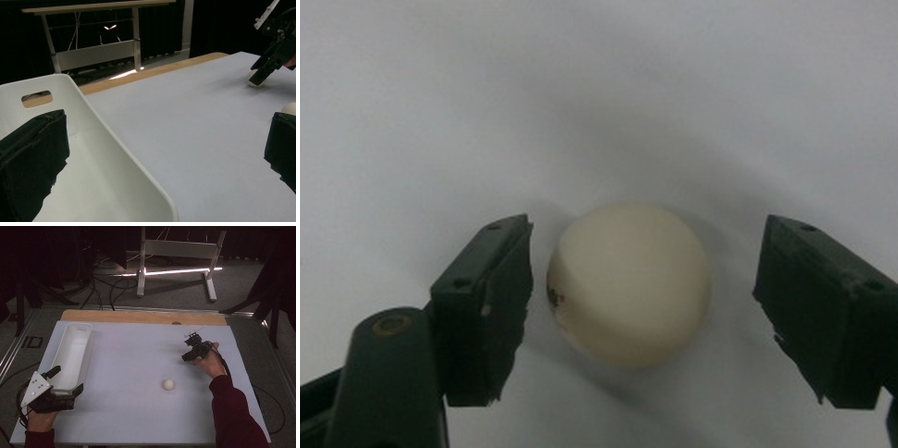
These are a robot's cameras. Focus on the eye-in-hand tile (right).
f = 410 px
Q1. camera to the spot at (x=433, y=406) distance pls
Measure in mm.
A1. about 49 millimeters

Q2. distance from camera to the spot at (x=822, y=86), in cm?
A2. about 13.5 centimeters

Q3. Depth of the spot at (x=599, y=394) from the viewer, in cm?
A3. about 11.6 centimeters

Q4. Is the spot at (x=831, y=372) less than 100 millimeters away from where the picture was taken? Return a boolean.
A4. true

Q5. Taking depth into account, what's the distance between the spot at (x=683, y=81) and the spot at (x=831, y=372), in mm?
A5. about 96 millimeters

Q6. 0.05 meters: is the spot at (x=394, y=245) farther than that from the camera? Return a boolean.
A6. true

